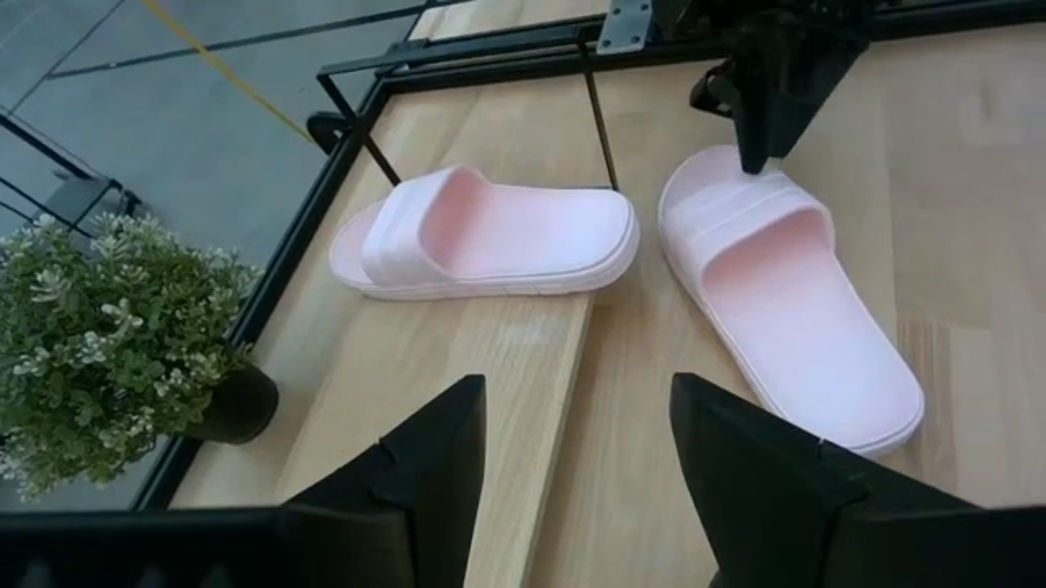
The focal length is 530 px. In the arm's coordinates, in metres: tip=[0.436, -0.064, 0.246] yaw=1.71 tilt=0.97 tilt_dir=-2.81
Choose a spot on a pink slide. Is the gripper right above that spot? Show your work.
Pink slide: at (746, 227)
Going straight down, the gripper lands at: (663, 563)
Gap right in the picture ≈ 0.083 m
Gap up in the picture ≈ 0.187 m
Picture right, in the arm's axes = (cos(yaw), sin(yaw)) = (cos(1.71), sin(1.71)) = (-0.139, 0.990)
Picture up, in the arm's axes = (-sin(yaw), cos(yaw)) = (-0.990, -0.139)
Move = gap right · picture right + gap up · picture up = 0.083 · (-0.139, 0.990) + 0.187 · (-0.990, -0.139) = (-0.197, 0.056) m
Goal = tip + move = (0.436, -0.064) + (-0.197, 0.056) = (0.239, -0.008) m
Length of the move = √((-0.197)² + 0.056²) = 0.205 m
Lined up (within 0.02 m)? 0.205 ≥ 0.02, so no
